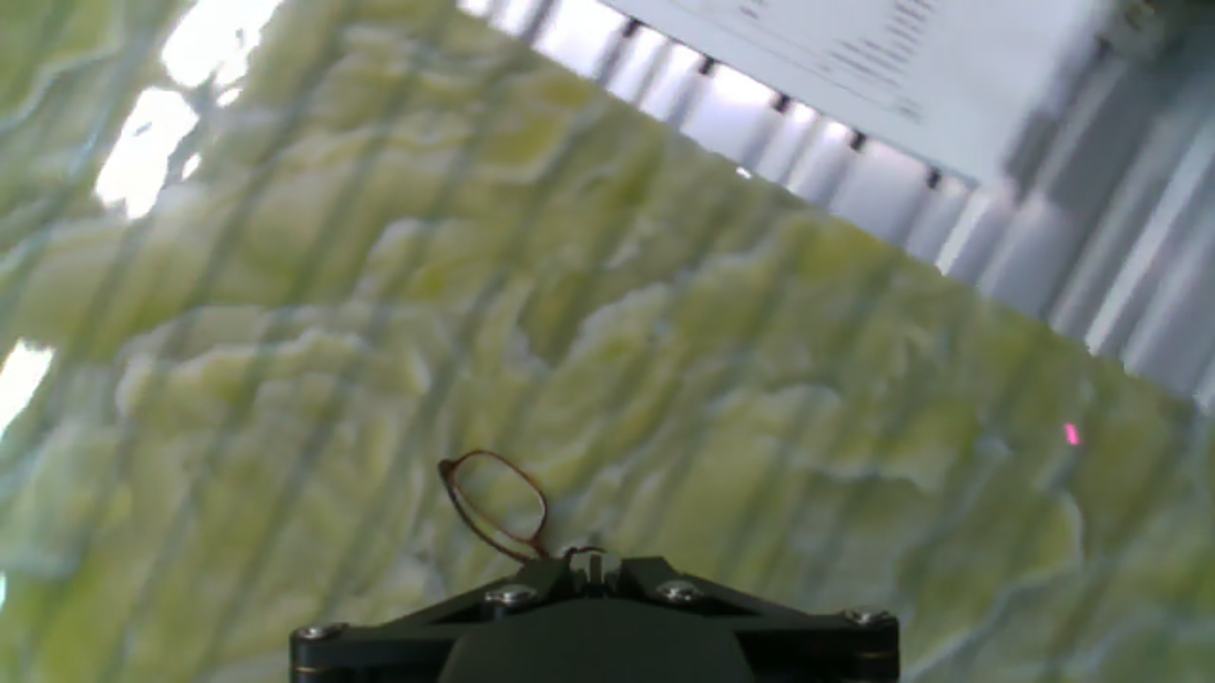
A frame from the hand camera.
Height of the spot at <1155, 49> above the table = 0 mm
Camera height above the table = 403 mm
